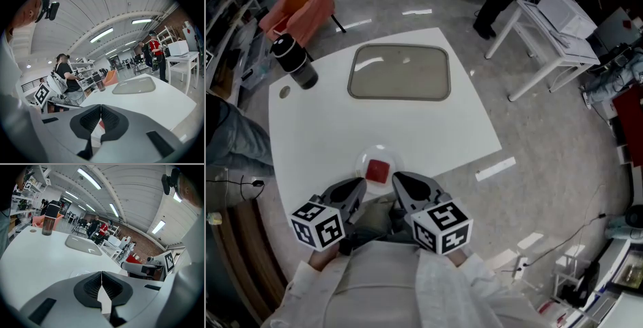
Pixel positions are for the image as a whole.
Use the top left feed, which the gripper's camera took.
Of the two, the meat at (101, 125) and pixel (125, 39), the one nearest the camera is the meat at (101, 125).
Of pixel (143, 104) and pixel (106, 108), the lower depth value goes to pixel (106, 108).
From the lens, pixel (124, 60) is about 5.05 m away.
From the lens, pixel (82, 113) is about 0.07 m away.
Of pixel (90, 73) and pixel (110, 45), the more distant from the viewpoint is pixel (110, 45).
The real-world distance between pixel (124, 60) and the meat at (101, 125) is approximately 6.06 m.
